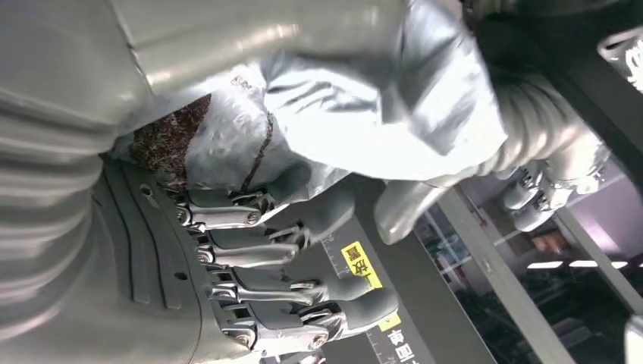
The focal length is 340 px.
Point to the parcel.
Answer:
[364,105]

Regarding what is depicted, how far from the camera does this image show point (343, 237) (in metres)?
0.42
